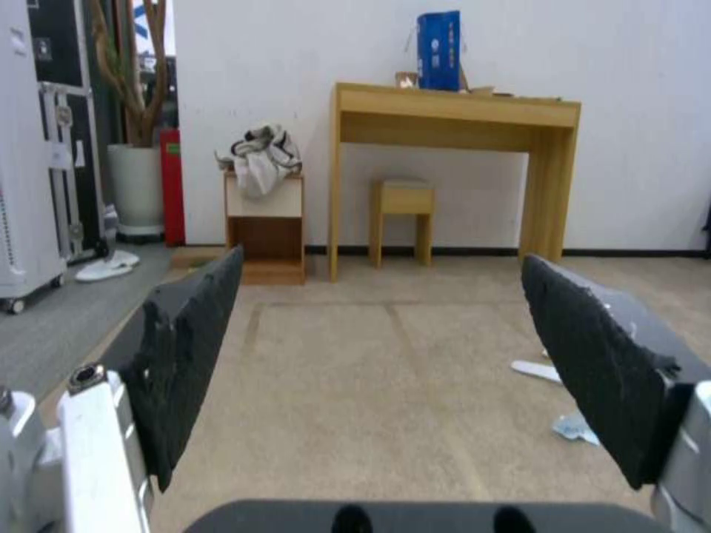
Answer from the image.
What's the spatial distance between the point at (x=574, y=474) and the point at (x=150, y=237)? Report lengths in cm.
~247.0 cm.

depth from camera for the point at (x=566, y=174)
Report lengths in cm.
~200.6 cm.

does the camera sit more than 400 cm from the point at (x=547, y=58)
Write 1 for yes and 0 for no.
0

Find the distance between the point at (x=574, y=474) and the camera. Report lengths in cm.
~87.4 cm.

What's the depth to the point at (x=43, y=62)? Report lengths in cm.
~219.7 cm.

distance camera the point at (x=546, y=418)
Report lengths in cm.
~104.5 cm.

